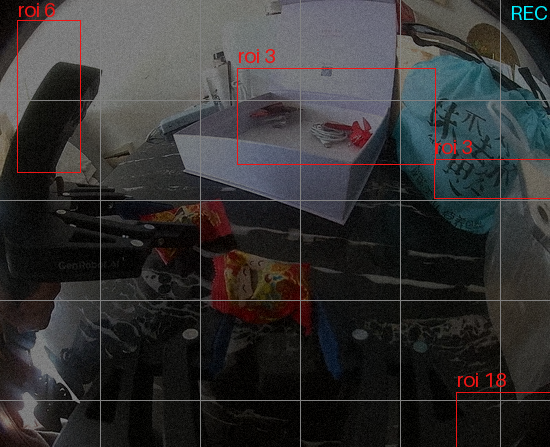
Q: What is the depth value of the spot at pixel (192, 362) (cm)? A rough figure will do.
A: 6 cm.
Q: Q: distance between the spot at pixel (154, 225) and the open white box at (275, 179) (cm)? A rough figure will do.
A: They're about 11 cm apart.
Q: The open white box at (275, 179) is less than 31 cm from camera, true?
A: Yes.
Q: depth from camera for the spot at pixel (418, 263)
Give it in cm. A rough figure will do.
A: Roughly 14 cm from the viewpoint.
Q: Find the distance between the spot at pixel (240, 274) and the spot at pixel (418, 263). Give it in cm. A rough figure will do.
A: I'd say 14 cm.
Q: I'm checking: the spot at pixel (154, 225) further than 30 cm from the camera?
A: No.
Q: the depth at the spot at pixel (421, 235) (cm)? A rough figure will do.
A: About 16 cm.
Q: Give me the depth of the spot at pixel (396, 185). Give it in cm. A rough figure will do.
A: It's roughly 20 cm from the lens.
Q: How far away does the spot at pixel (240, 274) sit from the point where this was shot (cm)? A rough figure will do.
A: It's roughly 11 cm from the lens.
